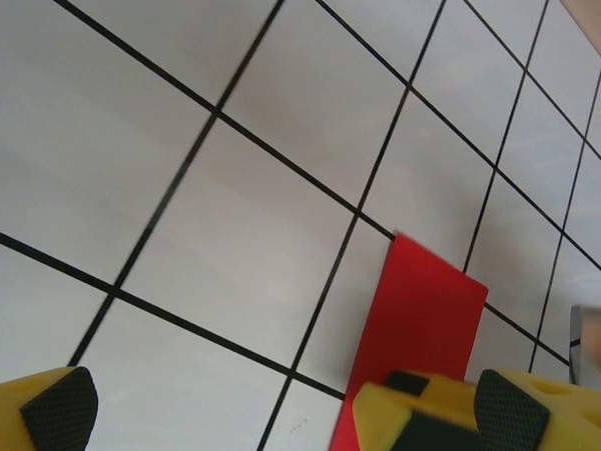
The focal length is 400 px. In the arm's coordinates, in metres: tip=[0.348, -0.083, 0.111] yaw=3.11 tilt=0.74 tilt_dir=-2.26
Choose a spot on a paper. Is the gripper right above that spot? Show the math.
Paper: pixel (423, 320)
Going straight down, the gripper lands at: (175, 335)
Error right in the picture ≈ 0.160 m
Error up in the picture ≈ 0.001 m
Picture right, in the arm's axes = (cos(yaw), sin(yaw)) = (cos(3.11), sin(3.11)) = (-1.000, 0.032)
Picture up, in the arm's axes = (-sin(yaw), cos(yaw)) = (-0.032, -1.000)
Move = error right × picture right + error up × picture up = 0.160 × (-1.000, 0.032) + 0.001 × (-0.032, -1.000) = (-0.160, 0.004) m
New position = tip + move = (0.348, -0.083) + (-0.160, 0.004) = (0.188, -0.079) m
Length of the move = √((-0.160)² + 0.004²) = 0.160 m
Lined up (within 0.02 m)? 0.160 ≥ 0.02, so no
